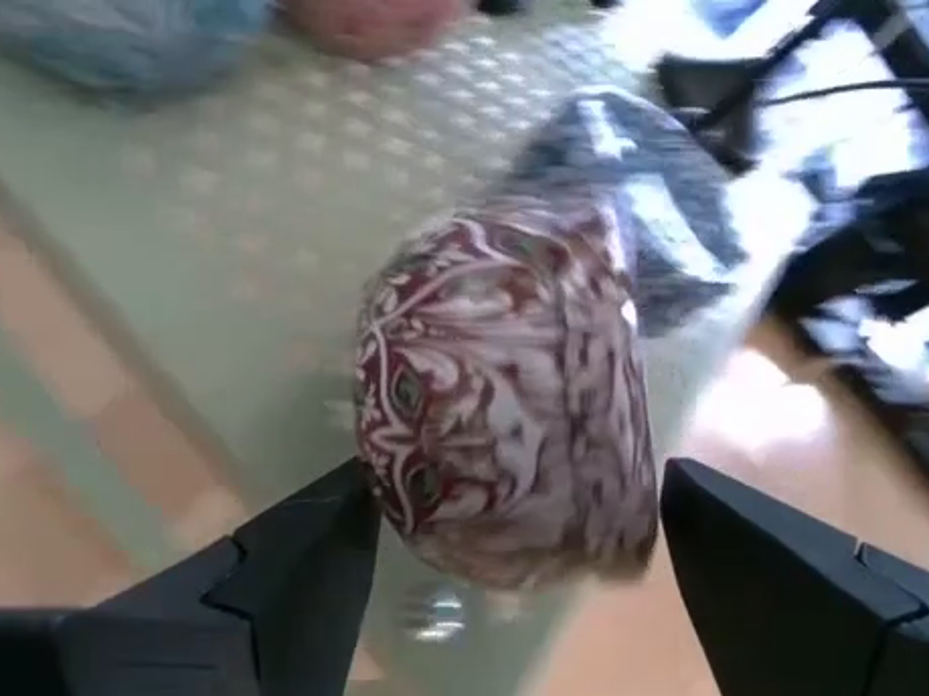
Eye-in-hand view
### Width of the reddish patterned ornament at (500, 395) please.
The reddish patterned ornament at (500, 395): about 4.0 centimeters.

